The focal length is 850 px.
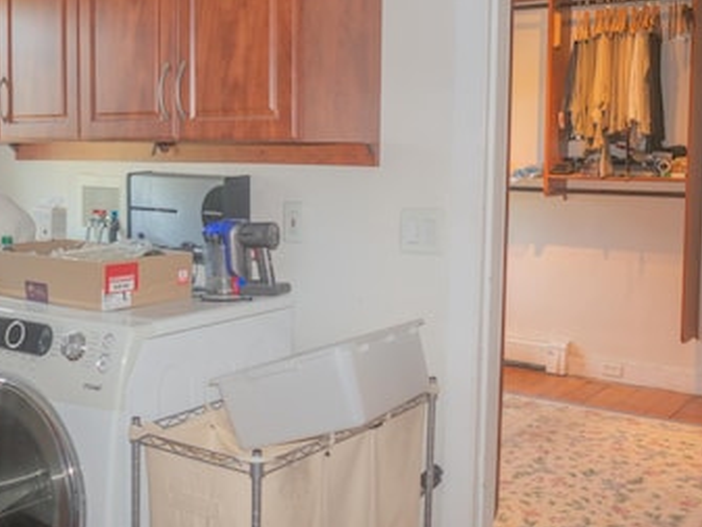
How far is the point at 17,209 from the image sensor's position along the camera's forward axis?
95.1 inches

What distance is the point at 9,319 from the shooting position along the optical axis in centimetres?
190

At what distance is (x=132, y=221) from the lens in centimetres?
273

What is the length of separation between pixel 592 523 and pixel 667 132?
248 cm

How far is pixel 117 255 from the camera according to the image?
2.11m

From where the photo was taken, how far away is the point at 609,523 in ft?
10.2

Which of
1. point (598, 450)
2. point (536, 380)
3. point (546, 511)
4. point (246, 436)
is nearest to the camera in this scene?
point (246, 436)

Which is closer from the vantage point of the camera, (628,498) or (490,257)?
(490,257)

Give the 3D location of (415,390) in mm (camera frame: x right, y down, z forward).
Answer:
(147, 294, 2022)

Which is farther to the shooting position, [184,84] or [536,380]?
[536,380]

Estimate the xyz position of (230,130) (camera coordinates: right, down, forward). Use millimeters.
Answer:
(-297, -327, 2051)

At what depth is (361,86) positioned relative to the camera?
2137mm

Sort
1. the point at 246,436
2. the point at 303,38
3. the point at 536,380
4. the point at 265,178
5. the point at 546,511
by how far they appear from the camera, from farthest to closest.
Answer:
the point at 536,380, the point at 546,511, the point at 265,178, the point at 303,38, the point at 246,436

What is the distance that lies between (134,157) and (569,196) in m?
3.11

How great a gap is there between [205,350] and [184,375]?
0.09 m

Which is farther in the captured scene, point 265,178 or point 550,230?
point 550,230

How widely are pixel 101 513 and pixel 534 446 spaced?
247 centimetres

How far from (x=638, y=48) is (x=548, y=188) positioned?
2.88 ft

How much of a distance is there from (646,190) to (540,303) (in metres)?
0.91

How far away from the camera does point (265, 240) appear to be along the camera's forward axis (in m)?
2.19

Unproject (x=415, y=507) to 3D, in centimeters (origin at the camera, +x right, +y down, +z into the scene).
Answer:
(15, 59, 212)

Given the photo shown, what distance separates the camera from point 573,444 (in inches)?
153

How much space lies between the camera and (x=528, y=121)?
524cm
